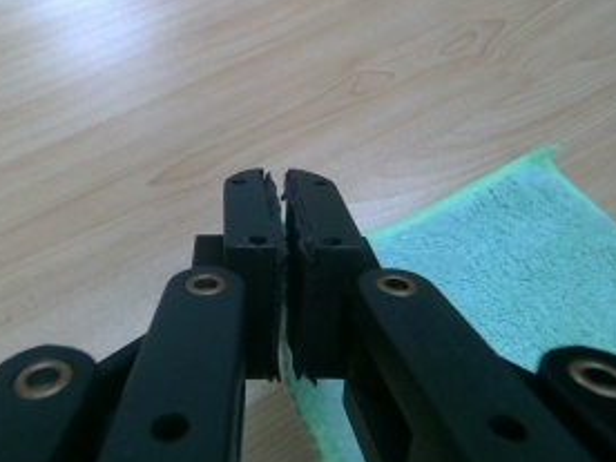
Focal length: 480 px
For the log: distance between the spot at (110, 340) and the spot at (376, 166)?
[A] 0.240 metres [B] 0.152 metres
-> [B] 0.152 metres
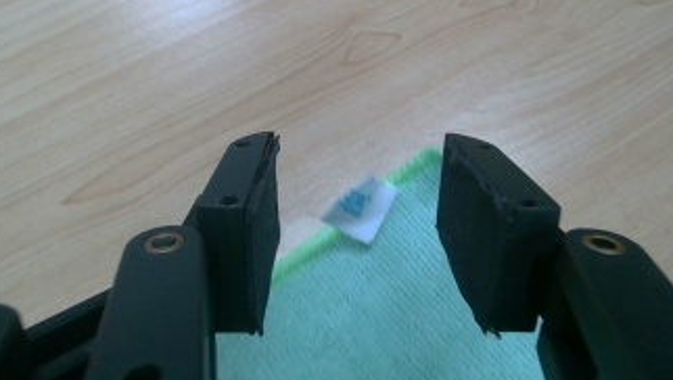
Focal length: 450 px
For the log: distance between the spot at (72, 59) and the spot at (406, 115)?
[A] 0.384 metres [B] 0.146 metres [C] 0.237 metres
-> [B] 0.146 metres
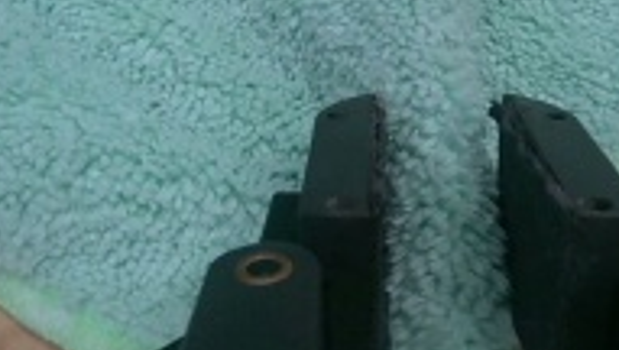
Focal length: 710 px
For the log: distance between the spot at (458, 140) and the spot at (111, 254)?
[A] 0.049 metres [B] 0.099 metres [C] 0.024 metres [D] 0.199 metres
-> [A] 0.049 metres
